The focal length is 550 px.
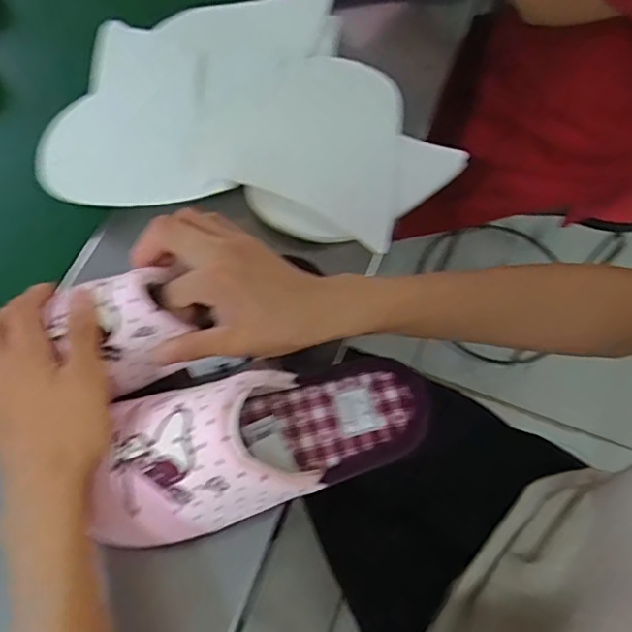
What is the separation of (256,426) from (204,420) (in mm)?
64

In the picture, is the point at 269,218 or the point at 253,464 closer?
the point at 253,464

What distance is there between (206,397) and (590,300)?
29.5cm

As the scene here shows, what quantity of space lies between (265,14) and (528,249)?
1001 millimetres

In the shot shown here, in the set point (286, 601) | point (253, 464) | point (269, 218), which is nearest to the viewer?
point (253, 464)

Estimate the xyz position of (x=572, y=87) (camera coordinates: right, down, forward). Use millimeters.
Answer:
(280, -250, 604)

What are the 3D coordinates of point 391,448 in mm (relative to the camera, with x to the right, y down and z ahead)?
(51, 91, 378)

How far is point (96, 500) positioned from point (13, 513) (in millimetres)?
56

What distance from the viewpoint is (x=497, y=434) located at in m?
0.578

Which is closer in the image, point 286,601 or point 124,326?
point 124,326

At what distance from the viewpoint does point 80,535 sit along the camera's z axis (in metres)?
0.319

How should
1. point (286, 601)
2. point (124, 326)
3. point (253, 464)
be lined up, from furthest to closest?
point (286, 601)
point (124, 326)
point (253, 464)

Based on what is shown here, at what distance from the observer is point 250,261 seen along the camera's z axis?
0.376 m

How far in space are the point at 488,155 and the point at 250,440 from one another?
51.0cm

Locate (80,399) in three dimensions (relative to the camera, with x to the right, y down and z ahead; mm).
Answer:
(-148, 53, 348)

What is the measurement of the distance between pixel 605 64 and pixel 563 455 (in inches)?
15.36

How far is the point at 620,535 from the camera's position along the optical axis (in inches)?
15.49

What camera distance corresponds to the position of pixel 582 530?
1.401 feet

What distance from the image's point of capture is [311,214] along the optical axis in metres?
0.474

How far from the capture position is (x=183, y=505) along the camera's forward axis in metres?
0.338

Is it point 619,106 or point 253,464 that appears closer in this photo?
point 253,464

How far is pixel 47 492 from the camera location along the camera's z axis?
32.0 centimetres

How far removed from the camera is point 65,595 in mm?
294
